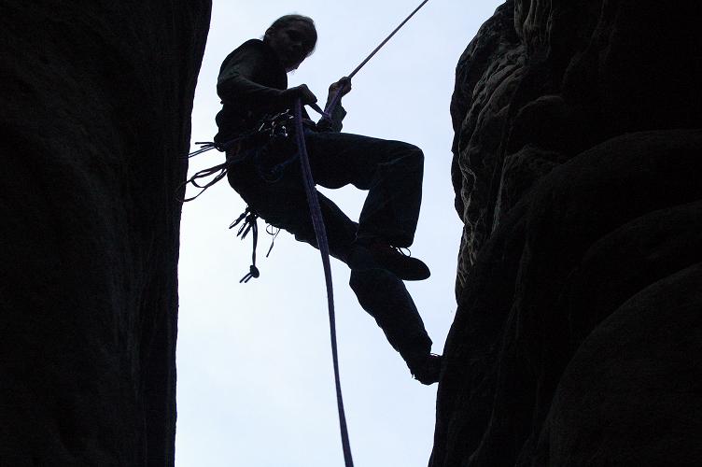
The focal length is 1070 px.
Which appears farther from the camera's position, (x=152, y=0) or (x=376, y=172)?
(x=376, y=172)

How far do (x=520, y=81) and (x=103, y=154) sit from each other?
2905 mm

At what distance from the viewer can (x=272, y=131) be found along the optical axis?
6492 mm

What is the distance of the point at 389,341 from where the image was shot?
5367 mm

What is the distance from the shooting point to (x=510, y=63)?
7.62m

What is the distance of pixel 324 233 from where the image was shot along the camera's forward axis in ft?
16.2

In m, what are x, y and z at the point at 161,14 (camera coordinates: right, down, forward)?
(-0.91, -1.05, 5.14)

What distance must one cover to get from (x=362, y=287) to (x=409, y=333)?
38 cm

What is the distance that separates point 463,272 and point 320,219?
277 cm

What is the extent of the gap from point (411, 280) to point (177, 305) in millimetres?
1241

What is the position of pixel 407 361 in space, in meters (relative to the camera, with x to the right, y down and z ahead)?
(0.28, 0.63, 5.30)

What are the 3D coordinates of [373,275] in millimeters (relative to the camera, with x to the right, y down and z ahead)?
(117, 217, 5473)

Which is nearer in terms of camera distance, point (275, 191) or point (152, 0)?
point (152, 0)

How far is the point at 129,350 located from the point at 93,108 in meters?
0.98

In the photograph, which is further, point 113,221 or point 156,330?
point 156,330

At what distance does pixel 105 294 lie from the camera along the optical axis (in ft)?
11.8

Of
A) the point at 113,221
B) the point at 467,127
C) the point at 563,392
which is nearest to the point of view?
the point at 563,392

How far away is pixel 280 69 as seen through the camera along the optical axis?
282 inches

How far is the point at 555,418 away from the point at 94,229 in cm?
168

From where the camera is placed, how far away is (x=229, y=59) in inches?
279

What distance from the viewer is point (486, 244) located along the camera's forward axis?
511 centimetres

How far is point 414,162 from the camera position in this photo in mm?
6113

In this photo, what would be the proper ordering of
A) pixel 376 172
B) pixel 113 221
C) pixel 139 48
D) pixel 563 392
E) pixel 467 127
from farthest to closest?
pixel 467 127 → pixel 376 172 → pixel 139 48 → pixel 113 221 → pixel 563 392
